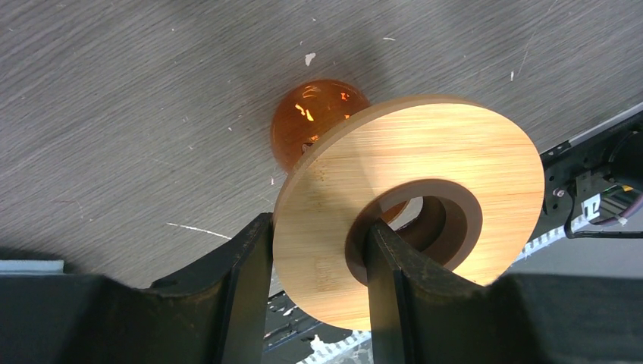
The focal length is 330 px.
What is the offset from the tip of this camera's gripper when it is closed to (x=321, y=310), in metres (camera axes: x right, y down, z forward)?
(0.003, 0.041, 0.003)

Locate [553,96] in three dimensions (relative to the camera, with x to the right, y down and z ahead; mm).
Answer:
(222, -84, 310)

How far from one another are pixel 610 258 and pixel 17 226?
66.4 centimetres

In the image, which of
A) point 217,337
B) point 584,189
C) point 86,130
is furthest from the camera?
point 584,189

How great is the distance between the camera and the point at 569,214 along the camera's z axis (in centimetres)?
34.5

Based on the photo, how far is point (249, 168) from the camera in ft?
0.913

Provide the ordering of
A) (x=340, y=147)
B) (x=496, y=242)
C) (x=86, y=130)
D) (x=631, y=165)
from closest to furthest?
(x=340, y=147)
(x=496, y=242)
(x=86, y=130)
(x=631, y=165)

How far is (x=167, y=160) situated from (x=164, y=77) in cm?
6.4

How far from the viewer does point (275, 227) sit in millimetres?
124

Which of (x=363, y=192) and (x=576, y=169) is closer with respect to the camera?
(x=363, y=192)

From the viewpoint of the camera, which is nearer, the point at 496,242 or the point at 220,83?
the point at 496,242

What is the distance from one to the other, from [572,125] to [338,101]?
25.6cm

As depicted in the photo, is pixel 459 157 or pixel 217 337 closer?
pixel 217 337

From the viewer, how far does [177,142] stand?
257 mm

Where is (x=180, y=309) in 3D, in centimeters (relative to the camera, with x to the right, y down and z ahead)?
(-2.3, 2.0, 5.2)

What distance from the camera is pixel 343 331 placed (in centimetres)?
38.3

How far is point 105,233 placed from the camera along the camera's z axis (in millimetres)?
276

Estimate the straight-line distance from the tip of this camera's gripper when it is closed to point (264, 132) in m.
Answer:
0.140

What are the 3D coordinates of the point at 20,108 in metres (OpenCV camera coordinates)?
(-0.208, -0.052, 0.225)

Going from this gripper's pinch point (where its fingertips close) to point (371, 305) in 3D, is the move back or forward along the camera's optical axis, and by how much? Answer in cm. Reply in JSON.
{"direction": "back", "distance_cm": 2.9}

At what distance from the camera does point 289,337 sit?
0.371 metres

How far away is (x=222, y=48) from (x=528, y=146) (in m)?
0.205

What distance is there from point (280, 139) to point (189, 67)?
0.084 m

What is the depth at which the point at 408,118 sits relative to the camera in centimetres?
11.0

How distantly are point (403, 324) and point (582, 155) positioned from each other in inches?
14.59

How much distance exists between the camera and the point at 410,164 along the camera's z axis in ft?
0.391

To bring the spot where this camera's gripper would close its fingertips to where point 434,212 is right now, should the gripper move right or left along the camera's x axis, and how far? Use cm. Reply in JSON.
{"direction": "right", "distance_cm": 5.6}
